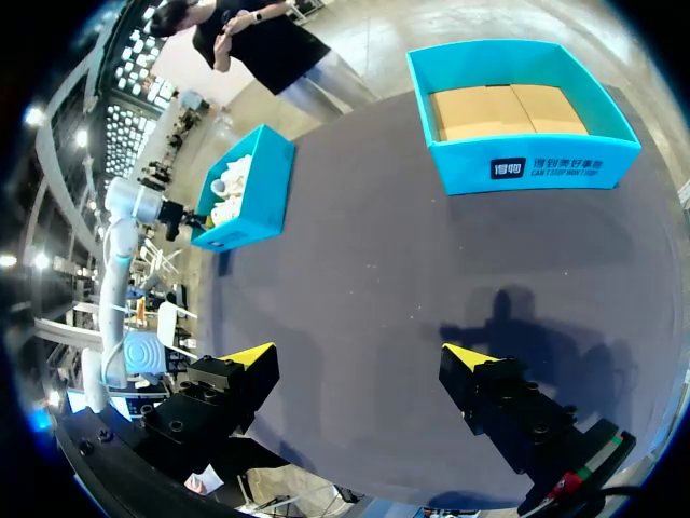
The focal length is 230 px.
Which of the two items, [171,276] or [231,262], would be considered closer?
[231,262]

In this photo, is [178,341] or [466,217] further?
[178,341]

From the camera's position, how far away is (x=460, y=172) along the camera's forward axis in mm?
293

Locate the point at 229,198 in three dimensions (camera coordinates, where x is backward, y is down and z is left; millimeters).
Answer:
(-653, -229, 443)

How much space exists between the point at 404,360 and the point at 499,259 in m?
0.230

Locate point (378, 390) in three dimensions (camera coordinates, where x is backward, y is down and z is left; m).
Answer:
(-0.369, 0.227, -0.034)

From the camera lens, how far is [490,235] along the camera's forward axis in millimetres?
324

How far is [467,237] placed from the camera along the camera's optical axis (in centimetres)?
34.3

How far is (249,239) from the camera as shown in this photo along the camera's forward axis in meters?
0.591

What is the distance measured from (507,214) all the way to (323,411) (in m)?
0.525

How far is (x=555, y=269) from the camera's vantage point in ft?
0.849

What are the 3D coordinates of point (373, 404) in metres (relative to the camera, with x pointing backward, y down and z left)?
(-0.367, 0.258, -0.025)

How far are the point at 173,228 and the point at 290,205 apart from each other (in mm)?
376

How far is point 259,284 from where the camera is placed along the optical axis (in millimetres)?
581

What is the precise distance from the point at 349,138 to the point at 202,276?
31.99 inches

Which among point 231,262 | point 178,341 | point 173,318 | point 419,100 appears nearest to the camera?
point 419,100

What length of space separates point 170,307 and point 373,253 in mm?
1750

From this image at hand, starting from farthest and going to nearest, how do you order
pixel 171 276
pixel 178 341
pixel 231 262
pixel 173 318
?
pixel 171 276, pixel 178 341, pixel 173 318, pixel 231 262

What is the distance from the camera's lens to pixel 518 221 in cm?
30.2

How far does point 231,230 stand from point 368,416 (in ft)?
1.772

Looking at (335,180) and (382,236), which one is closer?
(382,236)

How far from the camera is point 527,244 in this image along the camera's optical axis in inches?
11.39

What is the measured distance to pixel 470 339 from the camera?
1.026 ft
